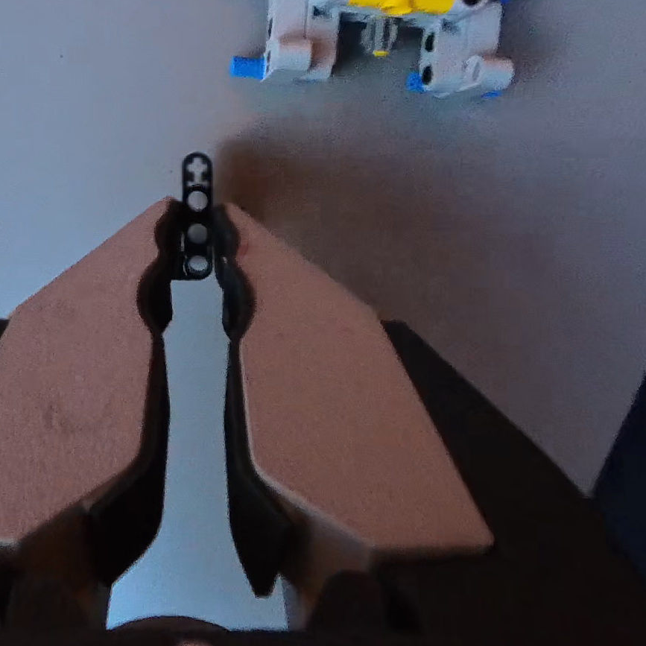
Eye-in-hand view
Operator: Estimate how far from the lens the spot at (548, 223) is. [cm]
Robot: About 18.3 centimetres
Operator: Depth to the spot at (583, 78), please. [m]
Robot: About 0.178 metres
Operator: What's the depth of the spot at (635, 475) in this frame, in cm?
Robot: About 26.9 centimetres
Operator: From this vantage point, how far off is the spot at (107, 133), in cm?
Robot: About 14.6 centimetres
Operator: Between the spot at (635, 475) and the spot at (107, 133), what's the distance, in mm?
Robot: About 236 millimetres
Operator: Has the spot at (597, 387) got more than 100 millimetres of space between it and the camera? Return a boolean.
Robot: True
